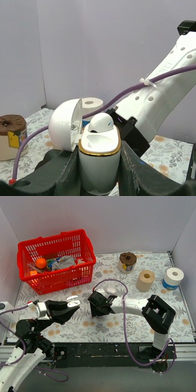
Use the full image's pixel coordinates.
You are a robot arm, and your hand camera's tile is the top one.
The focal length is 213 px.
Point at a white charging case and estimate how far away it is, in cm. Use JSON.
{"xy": [99, 160], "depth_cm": 10.4}
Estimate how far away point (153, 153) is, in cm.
73.7
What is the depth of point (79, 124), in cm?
13.0
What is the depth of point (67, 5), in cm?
85.0
